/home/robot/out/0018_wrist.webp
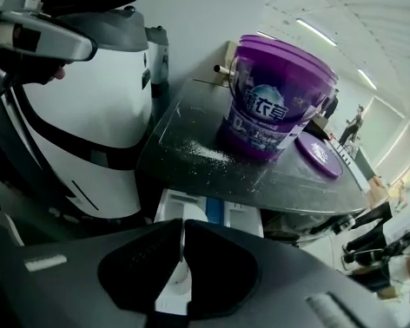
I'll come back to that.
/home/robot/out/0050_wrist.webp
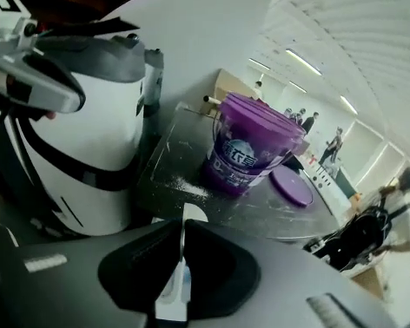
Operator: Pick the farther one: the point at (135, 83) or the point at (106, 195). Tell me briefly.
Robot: The farther one is the point at (106, 195).
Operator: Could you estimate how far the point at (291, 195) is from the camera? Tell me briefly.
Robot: About 32.5 cm.
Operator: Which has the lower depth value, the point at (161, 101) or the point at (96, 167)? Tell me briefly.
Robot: I'd say the point at (96, 167).
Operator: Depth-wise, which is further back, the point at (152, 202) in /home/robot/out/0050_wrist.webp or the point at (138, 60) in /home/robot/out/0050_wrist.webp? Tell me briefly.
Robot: That's the point at (138, 60) in /home/robot/out/0050_wrist.webp.
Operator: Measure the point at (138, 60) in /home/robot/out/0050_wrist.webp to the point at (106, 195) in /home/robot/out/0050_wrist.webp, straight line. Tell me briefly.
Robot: I'd say 47.7 cm.
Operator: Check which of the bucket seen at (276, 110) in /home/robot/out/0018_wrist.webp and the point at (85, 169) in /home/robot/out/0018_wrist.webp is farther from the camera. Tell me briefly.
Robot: The point at (85, 169) in /home/robot/out/0018_wrist.webp is further away.
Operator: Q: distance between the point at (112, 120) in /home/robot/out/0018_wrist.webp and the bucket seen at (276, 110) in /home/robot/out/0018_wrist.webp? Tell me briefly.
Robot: I get 36.9 cm.
